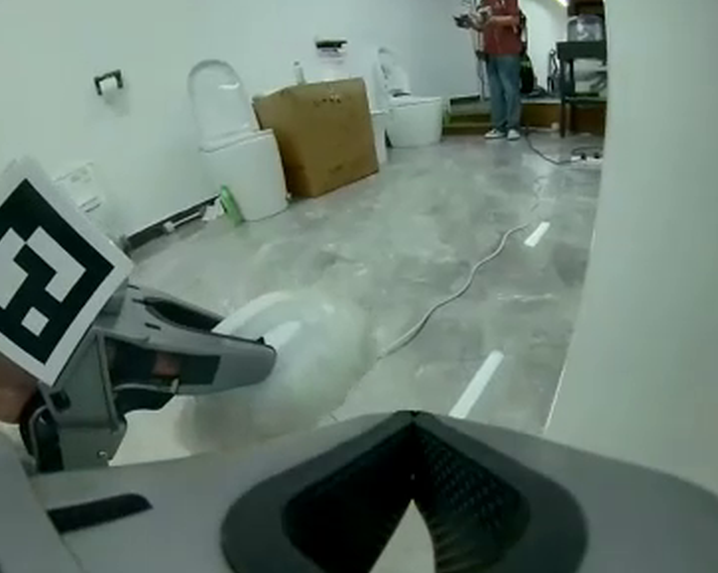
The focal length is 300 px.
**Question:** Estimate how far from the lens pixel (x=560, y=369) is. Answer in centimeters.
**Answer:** 45.8 cm

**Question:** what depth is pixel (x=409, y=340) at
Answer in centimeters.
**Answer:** 62.5 cm

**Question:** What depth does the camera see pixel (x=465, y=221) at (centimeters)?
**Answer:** 104.2 cm

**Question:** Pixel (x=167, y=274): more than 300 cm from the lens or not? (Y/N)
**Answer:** N

